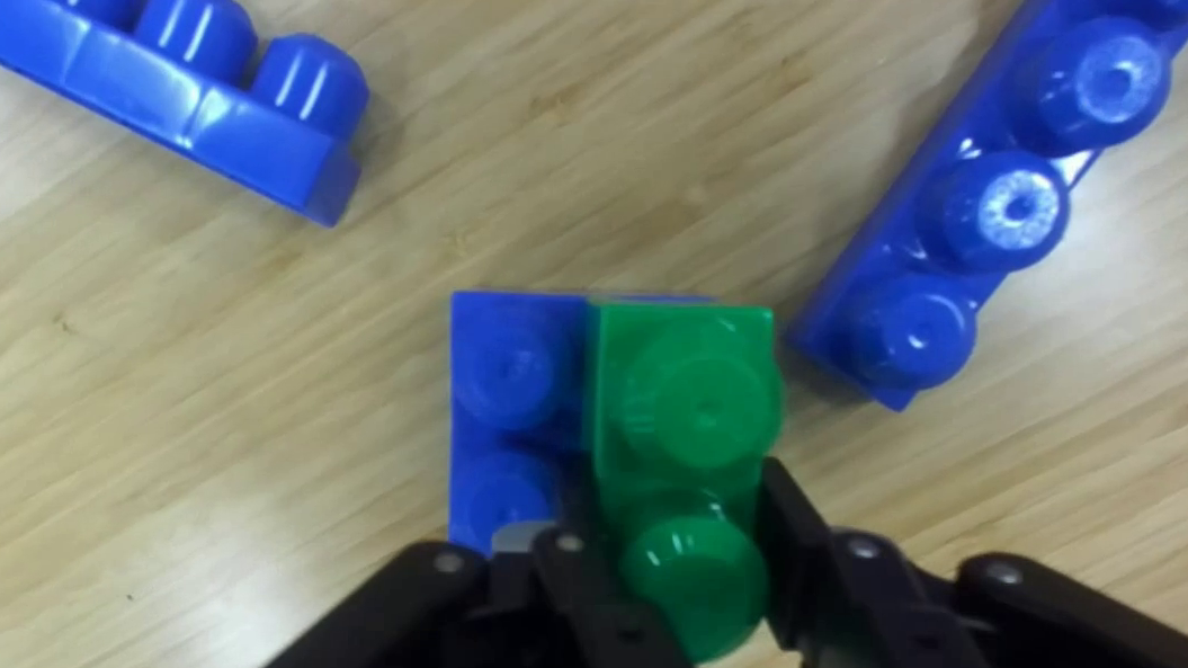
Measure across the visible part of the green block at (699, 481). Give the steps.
Physical size ~ 2.9 cm
Opposite edges: (595, 480), (757, 483)
Size in the image = sqrt((757 - 595)**2 + (483 - 480)**2) = 162 px
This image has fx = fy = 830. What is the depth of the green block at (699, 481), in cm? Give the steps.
Distance = focal length * physical size / size in the image = 830 * 2.9 / 162 = 14.9 cm
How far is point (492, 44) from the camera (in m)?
0.216
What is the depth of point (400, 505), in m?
0.239
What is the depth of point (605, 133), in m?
0.217
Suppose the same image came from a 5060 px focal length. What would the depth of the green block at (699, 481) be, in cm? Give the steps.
Distance = focal length * physical size / size in the image = 5060 * 2.9 / 162 = 90.6 cm
